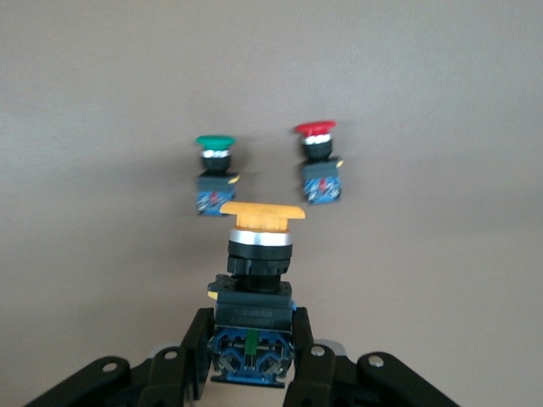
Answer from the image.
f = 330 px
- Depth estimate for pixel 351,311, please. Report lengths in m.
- In camera coordinates, pixel 351,311 has a depth of 0.378 m.
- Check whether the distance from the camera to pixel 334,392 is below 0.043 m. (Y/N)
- N.
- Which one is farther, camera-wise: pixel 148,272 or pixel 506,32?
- Of pixel 148,272 and pixel 506,32, the camera is farther from pixel 148,272.
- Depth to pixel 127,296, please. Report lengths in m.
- Looking through the camera, pixel 127,296 is about 0.386 m away.
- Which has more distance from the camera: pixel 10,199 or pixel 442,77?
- Of pixel 442,77 and pixel 10,199, the one farther from the camera is pixel 10,199.
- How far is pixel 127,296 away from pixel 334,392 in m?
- Pixel 334,392 lies at a distance from pixel 127,296 of about 0.345 m.
